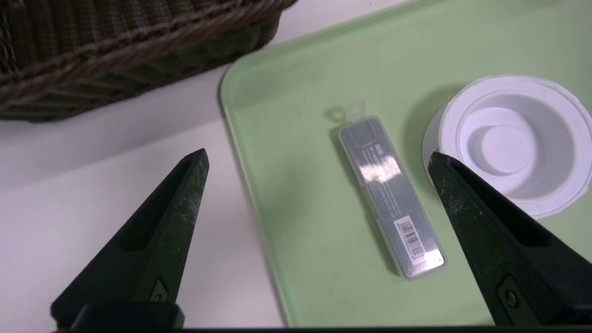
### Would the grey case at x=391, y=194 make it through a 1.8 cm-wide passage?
no

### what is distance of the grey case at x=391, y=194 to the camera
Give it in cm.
It's about 22.4 cm away.

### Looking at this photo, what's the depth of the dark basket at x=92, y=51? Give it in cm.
Roughly 16.9 cm.

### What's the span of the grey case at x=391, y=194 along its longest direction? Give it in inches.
Looks like 4.9 in.

